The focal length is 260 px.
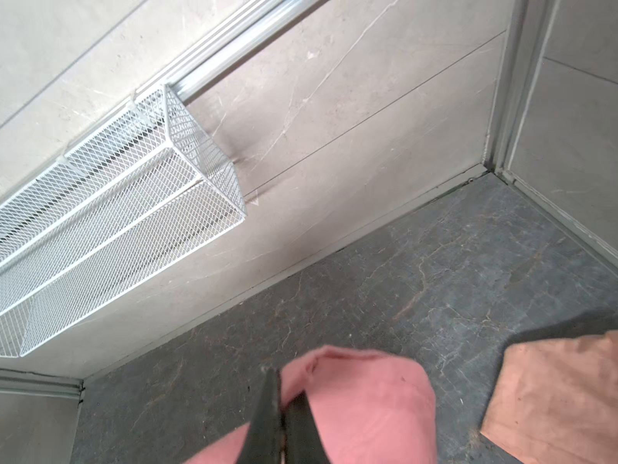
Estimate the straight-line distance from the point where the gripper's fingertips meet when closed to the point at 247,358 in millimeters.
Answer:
493

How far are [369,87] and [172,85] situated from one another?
0.262 meters

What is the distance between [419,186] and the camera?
570 mm

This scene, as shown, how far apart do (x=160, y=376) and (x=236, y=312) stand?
231mm

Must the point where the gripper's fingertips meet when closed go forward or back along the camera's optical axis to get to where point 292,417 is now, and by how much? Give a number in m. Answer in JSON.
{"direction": "back", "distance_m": 0.025}

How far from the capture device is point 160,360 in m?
0.608

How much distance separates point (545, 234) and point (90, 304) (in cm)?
70.4

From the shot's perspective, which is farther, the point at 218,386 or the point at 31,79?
the point at 218,386

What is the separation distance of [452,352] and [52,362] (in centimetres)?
90.1

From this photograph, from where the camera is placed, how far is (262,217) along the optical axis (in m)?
0.485

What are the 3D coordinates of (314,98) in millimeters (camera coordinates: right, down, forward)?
(6, -173, 363)

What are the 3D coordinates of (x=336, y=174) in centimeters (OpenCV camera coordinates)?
(4.7, -9.6, 47.3)

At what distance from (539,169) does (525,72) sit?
6.78 inches

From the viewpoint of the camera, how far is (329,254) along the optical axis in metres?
0.589

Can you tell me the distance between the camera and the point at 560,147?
452mm

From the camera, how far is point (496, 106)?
1.570ft

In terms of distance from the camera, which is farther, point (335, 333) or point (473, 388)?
point (335, 333)

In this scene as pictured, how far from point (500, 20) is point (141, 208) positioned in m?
0.512

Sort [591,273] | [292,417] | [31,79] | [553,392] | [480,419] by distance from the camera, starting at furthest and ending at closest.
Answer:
[591,273] → [480,419] → [553,392] → [31,79] → [292,417]

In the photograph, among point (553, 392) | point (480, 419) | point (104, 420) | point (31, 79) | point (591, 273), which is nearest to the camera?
point (31, 79)

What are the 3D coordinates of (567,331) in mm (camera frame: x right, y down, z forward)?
(350, 127, 390)

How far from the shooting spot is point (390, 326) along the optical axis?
468mm

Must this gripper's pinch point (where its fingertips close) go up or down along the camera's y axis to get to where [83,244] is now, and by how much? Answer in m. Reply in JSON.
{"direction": "up", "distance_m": 0.037}

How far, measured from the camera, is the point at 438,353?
1.397 feet

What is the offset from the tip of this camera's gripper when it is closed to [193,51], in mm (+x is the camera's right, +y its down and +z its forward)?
(-115, -232, 174)

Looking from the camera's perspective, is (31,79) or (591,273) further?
(591,273)

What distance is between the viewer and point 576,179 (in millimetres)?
458
